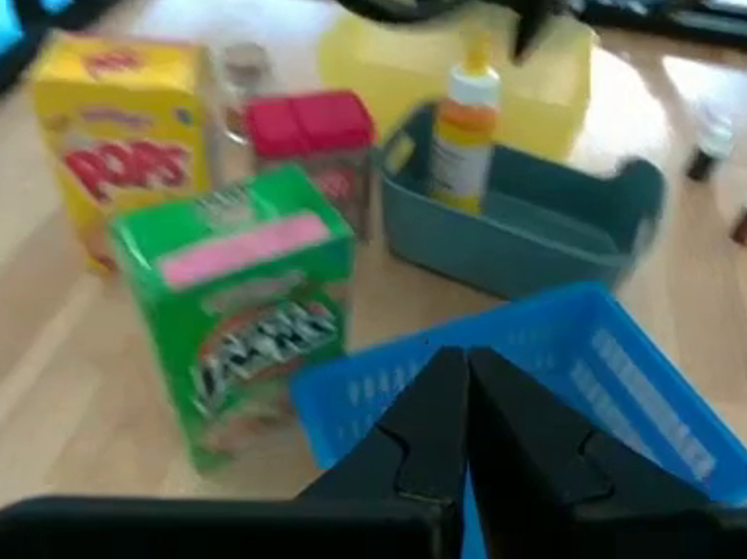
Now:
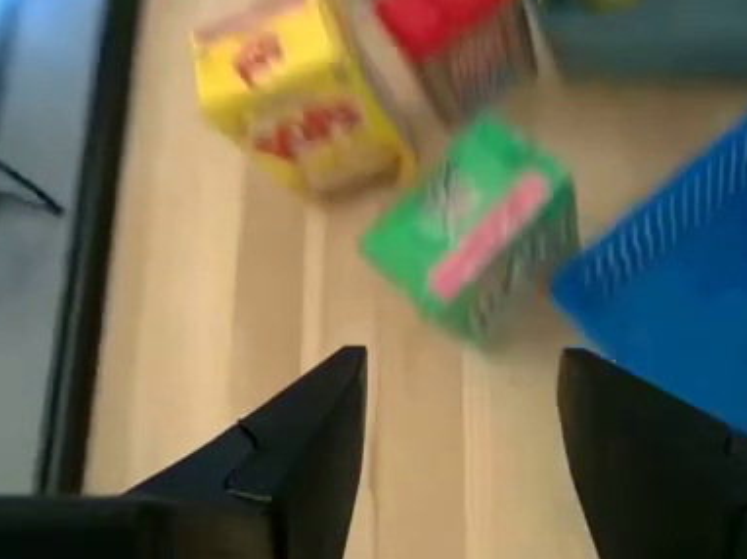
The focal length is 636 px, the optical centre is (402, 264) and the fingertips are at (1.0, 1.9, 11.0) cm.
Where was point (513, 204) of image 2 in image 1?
[284, 231]
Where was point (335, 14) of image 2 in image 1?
[205, 68]
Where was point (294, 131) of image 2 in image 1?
[111, 162]
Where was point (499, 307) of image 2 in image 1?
[232, 386]
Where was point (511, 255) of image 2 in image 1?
[265, 309]
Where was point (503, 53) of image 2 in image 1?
[339, 195]
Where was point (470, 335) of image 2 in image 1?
[189, 419]
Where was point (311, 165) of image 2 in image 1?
[112, 208]
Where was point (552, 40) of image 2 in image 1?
[387, 202]
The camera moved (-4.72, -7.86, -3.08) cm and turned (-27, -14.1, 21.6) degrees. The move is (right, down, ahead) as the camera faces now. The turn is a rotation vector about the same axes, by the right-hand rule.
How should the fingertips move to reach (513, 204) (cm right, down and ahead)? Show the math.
Match in image 1: (284, 231)
Lens distortion: small
With the camera's turn undone = (284, 231) rotated by (27, 14.1, -21.6) degrees = (370, -69)
Disparity in y = -69 − 204 = -273 px
Pixels from centre = -69 − 264 = -333 px
Depth = (focal length × move down − pixels from centre × move ahead) ÷ disparity = (636 × (-7.86) − (-333) × (-3.08)) ÷ (-273) = (-4998.96 − 1025.64) ÷ (-273) = -6024.6 ÷ (-273) = 22.1 cm
Right of the camera = (x − centre x) × depth ÷ focal length = (513 − 402) × 22.1 ÷ 636 = 3.9 cm
Down from the camera = (y − centre y) × depth ÷ focal length = (204 − 264) × 22.1 ÷ 636 = -2.1 cm
Offset = (right, down, depth) − fingertips = (3.9, -2.1, 22.1) − (1.0, 1.9, 11.0) = (2.9, -4.0, 11.1) cm
Between the fingers? no
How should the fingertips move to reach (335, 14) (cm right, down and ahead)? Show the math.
Match in image 1: (205, 68)
Lens distortion: small
With the camera's turn undone = (205, 68) rotated by (27, 14.1, -21.6) degrees = (204, -225)
Disparity in y = -225 − 14 = -239 px
Pixels from centre = -225 − 264 = -489 px
Depth = (focal length × move down − pixels from centre × move ahead) ÷ disparity = (636 × (-7.86) − (-489) × (-3.08)) ÷ (-239) = (-4998.96 − 1506.12) ÷ (-239) = -6505.08 ÷ (-239) = 27.2 cm
Right of the camera = (x − centre x) × depth ÷ focal length = (335 − 402) × 27.2 ÷ 636 = -2.9 cm
Down from the camera = (y − centre y) × depth ÷ focal length = (14 − 264) × 27.2 ÷ 636 = -10.7 cm
Offset = (right, down, depth) − fingertips = (-2.9, -10.7, 27.2) − (1.0, 1.9, 11.0) = (-3.9, -12.6, 16.2) cm
Between the fingers? no
